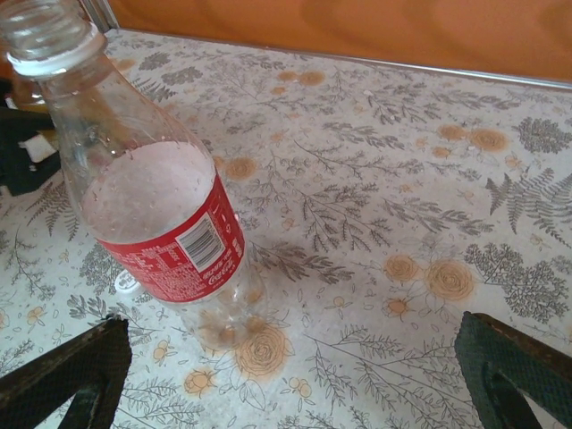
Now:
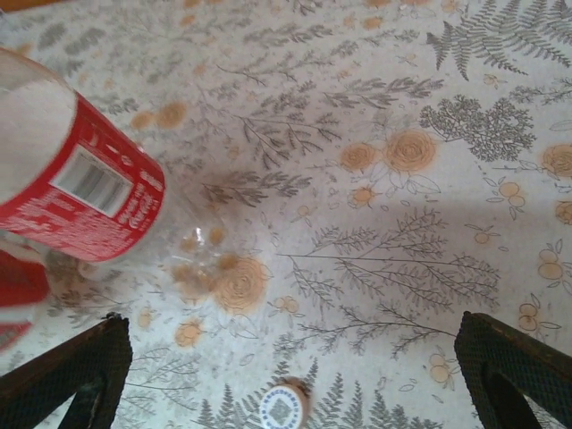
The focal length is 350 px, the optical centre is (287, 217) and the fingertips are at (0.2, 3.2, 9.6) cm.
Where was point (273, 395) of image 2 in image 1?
out of view
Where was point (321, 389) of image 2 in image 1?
out of view
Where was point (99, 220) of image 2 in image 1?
[190, 272]
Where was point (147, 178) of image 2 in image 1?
[236, 245]
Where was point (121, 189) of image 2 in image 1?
[216, 252]
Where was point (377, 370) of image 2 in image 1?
out of view
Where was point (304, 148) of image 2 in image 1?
[353, 243]
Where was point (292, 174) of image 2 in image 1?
[337, 264]
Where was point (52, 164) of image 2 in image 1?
[183, 224]
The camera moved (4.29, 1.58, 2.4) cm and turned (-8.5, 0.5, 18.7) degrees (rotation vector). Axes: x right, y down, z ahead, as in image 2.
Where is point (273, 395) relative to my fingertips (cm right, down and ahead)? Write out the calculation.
In image 1: out of view, so can't triangulate
Depth by eye ≈ 22.5 cm
Right of the camera = (x - centre x) × depth / focal length = (273 - 287) × 22.5 / 350 = -0.9 cm
Down from the camera = (y - centre y) × depth / focal length = (395 - 217) × 22.5 / 350 = 11.4 cm
Offset = (right, down, depth) - fingertips = (-0.9, 11.4, 22.5) - (0.2, 3.2, 9.6) = (-1.1, 8.2, 12.9) cm
Would the fingertips close on that exact spot? no
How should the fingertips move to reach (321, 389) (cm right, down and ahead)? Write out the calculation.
In image 1: out of view, so can't triangulate
Depth by eye ≈ 22.7 cm
Right of the camera = (x - centre x) × depth / focal length = (321 - 287) × 22.7 / 350 = 2.2 cm
Down from the camera = (y - centre y) × depth / focal length = (389 - 217) × 22.7 / 350 = 11.2 cm
Offset = (right, down, depth) - fingertips = (2.2, 11.2, 22.7) - (0.2, 3.2, 9.6) = (2.0, 8.0, 13.1) cm
Would the fingertips close on that exact spot? no
